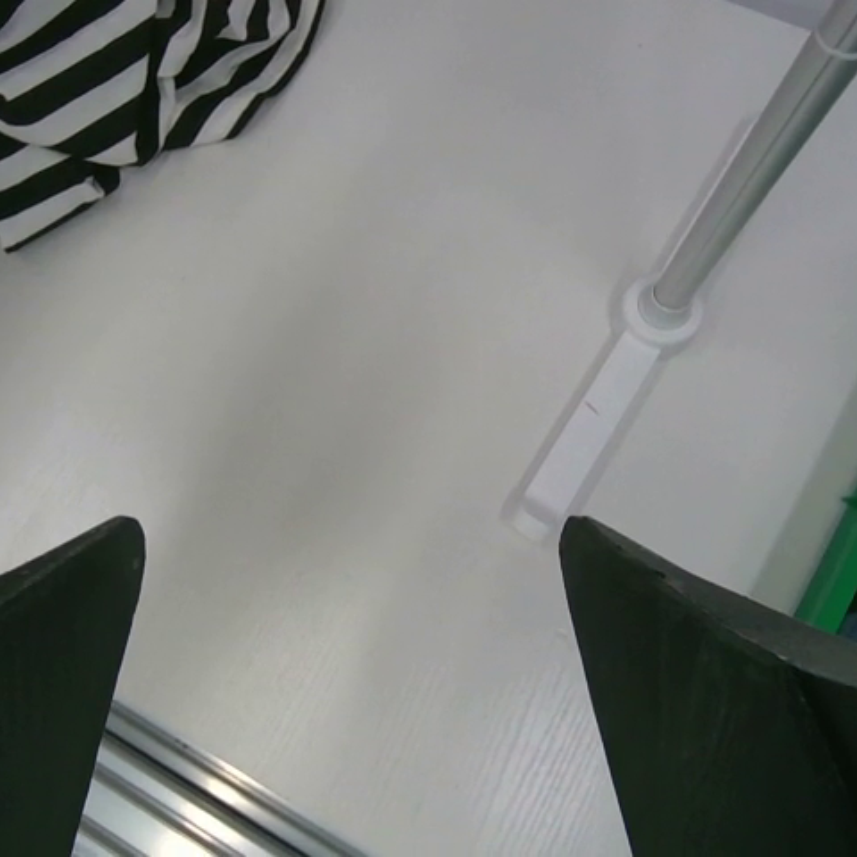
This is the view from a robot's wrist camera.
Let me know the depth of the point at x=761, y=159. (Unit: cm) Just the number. 32.5
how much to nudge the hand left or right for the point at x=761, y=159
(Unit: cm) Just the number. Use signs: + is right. +18.9
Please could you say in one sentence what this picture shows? The picture shows two dark gripper fingers above a pale surface with a striped cloth, a metal pole on a white base, a ridged metal bar and part of a green object around its edges.
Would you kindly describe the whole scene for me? A pale, mostly bare surface fills the view, with a black-and-white striped cloth at the top left and a grey metal pole on a white base at the right. Two dark gripper fingers reach in from the lower left and lower right. Part of a green object shows at the right edge, and a ridged metal bar crosses the bottom left corner.
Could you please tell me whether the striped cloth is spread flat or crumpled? It is crumpled.
